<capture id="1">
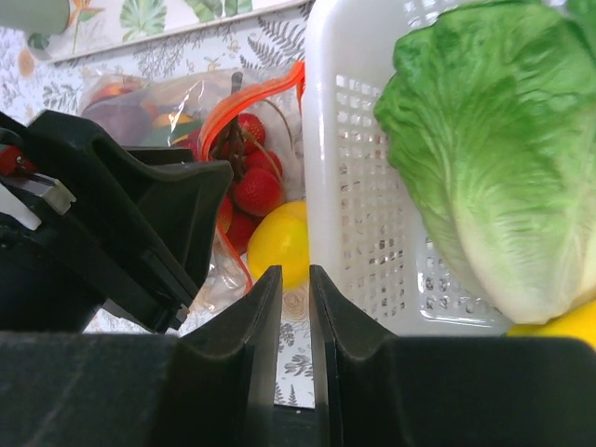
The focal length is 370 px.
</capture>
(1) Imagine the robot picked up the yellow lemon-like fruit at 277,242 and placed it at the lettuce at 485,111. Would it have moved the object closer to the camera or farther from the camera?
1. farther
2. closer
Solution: 2
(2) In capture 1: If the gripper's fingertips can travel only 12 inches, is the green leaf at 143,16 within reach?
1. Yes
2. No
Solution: 2
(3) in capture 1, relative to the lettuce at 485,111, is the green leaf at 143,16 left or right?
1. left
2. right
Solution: 1
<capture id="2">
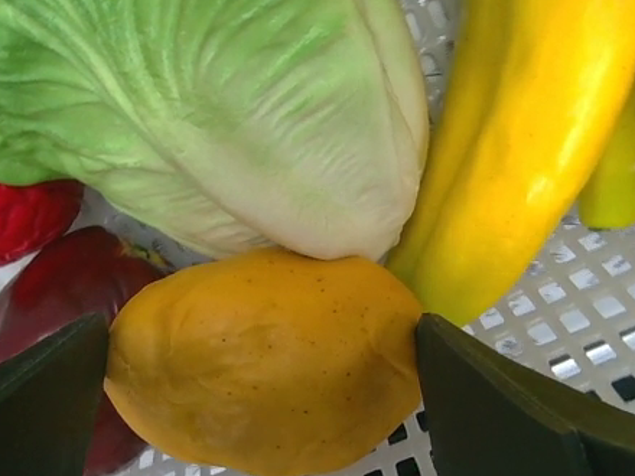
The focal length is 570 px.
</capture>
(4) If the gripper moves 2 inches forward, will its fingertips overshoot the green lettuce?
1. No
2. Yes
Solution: 2
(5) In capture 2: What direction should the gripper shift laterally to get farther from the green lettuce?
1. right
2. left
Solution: 1
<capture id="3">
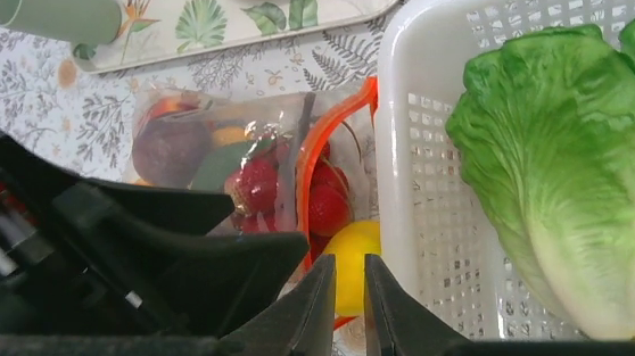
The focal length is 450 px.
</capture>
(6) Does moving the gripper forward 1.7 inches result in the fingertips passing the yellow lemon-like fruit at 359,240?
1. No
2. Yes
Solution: 1
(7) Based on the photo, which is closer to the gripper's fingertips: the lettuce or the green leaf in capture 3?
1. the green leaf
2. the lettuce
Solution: 2
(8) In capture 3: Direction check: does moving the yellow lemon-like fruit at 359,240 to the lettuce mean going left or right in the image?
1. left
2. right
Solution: 2
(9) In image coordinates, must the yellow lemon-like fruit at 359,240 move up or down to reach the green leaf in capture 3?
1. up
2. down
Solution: 1
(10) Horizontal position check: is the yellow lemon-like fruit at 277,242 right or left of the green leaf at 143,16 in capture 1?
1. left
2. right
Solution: 2
